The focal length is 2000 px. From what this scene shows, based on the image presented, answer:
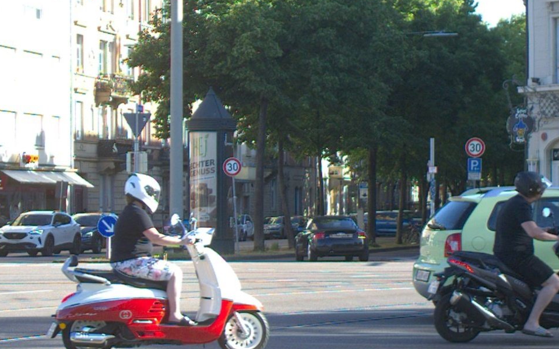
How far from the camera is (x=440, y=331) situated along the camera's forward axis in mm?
19601

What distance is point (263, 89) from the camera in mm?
70644

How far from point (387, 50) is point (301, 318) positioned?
156 feet

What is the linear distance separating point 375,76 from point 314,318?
47.2 m

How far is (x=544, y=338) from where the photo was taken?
65.8ft

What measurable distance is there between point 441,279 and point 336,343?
117 centimetres

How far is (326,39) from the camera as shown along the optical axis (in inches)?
2711

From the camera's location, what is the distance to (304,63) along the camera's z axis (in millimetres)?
71688

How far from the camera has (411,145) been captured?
79931mm

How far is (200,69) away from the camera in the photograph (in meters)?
61.8

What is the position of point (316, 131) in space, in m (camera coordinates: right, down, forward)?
(1.43, -1.62, 76.65)

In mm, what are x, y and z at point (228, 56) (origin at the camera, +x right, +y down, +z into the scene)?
(-1757, -3999, 68147)

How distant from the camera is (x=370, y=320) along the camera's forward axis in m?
22.5

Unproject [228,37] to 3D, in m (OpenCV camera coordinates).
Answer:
(-1.71, -4.61, 67.67)

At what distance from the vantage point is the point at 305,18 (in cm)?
7000

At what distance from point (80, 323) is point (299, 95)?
170 ft
